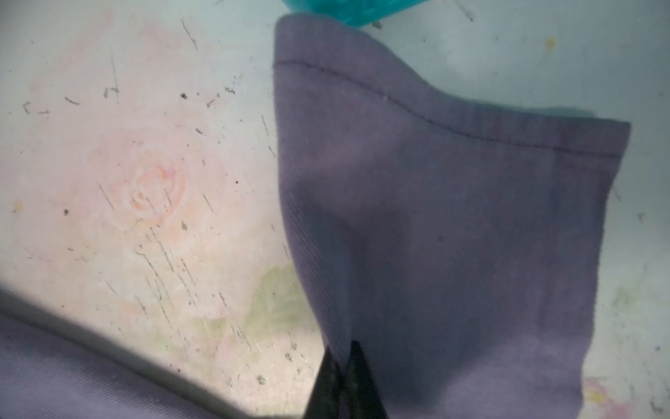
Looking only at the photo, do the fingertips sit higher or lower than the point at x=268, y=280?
lower
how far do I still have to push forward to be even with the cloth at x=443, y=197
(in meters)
0.038
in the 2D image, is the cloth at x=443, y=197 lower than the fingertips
no
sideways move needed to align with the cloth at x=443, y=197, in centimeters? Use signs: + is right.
+4.9
